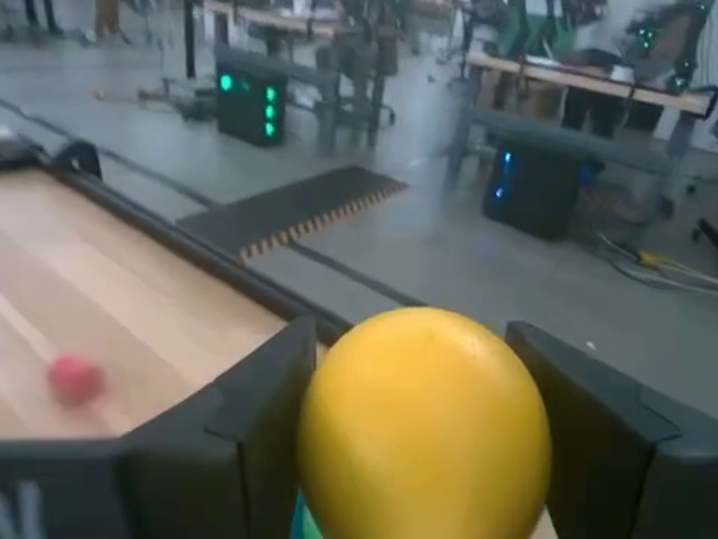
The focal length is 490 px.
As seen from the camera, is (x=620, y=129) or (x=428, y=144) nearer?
(x=620, y=129)

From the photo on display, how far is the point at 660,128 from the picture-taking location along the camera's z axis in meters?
2.741

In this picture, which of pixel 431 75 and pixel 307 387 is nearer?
pixel 307 387

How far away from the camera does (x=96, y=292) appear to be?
44.6 centimetres

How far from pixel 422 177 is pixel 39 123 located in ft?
8.431

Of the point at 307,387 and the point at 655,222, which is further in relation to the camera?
the point at 655,222

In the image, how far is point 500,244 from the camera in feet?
8.341

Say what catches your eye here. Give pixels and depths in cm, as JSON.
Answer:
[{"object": "yellow lemon", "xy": [425, 419], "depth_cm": 7.4}]

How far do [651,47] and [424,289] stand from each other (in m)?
1.686

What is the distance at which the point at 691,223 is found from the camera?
3074 millimetres

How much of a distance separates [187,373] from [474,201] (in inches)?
111.61

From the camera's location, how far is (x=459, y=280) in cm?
219.8

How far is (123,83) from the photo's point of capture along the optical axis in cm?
437.3

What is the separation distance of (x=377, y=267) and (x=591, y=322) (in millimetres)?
942

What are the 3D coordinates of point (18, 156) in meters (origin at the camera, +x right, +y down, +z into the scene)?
(-0.451, -0.150, 0.645)

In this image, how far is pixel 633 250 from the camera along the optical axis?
2611 millimetres

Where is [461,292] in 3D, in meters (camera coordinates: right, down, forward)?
(0.449, 0.100, 2.112)

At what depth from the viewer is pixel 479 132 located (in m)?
3.402
